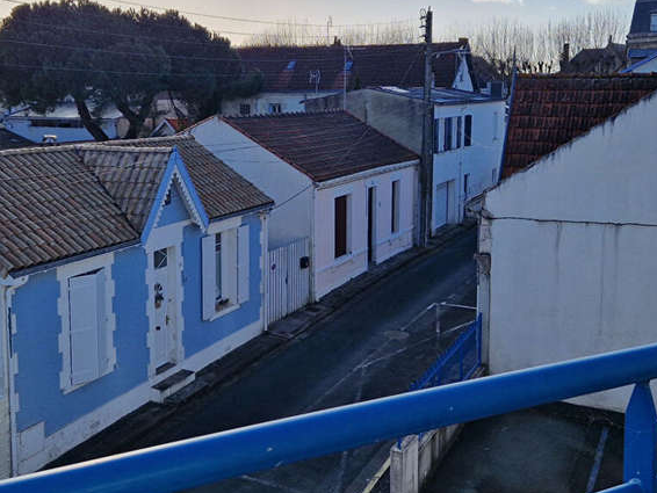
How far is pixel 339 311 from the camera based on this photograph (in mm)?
20357

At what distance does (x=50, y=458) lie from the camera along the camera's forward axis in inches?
478

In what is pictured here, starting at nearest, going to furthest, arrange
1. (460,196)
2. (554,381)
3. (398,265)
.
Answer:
(554,381)
(398,265)
(460,196)

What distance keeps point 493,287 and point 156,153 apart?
21.3ft

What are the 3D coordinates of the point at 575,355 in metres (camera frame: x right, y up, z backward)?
(4.13, -1.80, -13.78)

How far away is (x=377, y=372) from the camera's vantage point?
16.2 m

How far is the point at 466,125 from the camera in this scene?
31841mm

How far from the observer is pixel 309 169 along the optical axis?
21.0 meters

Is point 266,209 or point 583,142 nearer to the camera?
point 583,142

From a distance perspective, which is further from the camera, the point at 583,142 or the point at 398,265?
the point at 398,265

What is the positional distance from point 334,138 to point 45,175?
12.3 m

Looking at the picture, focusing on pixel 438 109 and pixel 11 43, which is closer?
pixel 438 109

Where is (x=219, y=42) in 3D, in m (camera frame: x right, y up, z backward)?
(-5.76, 10.88, -41.81)

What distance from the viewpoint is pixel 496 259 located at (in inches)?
549

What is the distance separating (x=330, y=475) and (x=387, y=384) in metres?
3.83

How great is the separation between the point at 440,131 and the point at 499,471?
1864cm

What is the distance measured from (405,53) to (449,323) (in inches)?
952

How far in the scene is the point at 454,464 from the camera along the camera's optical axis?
11596 mm

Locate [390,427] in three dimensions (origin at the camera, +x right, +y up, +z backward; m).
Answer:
(0.10, -0.29, -1.35)

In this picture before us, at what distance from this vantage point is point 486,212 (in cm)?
1390

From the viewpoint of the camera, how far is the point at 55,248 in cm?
1189

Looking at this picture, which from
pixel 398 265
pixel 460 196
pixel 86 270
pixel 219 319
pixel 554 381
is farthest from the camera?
pixel 460 196

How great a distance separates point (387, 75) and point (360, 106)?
1270 centimetres
